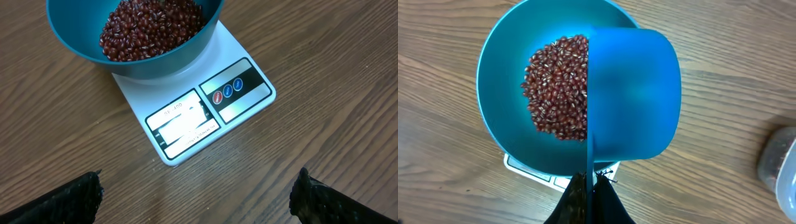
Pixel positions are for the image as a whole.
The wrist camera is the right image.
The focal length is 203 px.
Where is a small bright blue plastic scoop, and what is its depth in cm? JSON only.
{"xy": [631, 93], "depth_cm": 9.3}
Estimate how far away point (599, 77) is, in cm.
9.2
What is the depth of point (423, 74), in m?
0.31
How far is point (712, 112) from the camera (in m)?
0.26
